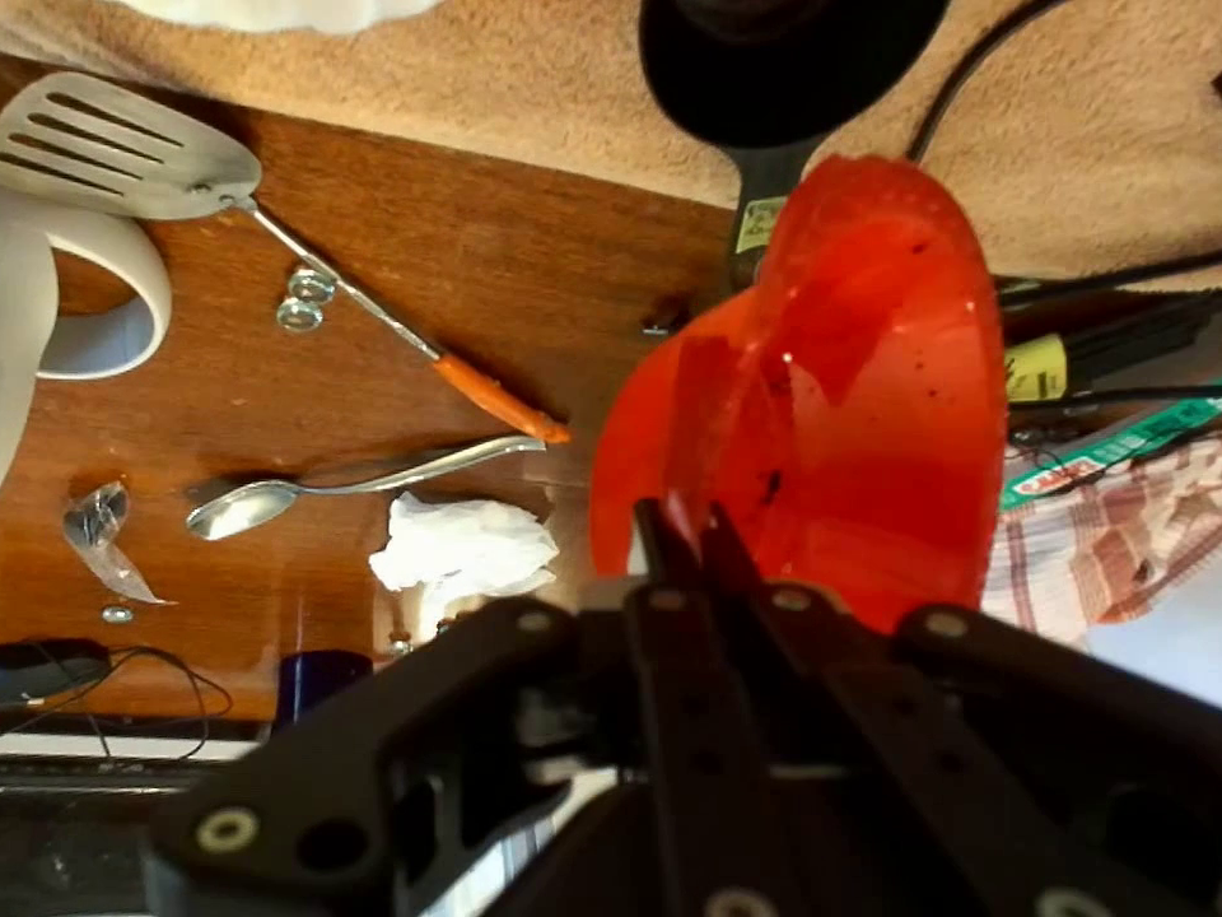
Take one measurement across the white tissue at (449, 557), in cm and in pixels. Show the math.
Real size ≈ 10.9 cm
Edge pixels: (380, 552), (545, 566)
Apparent size = sqrt((545 - 380)^2 + (566 - 552)^2) = 166 px
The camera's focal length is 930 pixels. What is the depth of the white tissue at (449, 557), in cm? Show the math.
Distance = focal length * real size / apparent size = 930 * 10.9 / 166 = 61.1 cm
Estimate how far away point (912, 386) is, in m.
0.208
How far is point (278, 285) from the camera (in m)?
0.396
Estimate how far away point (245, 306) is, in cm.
40.7
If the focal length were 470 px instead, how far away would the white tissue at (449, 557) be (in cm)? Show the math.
Distance = focal length * real size / apparent size = 470 * 10.9 / 166 = 30.9 cm
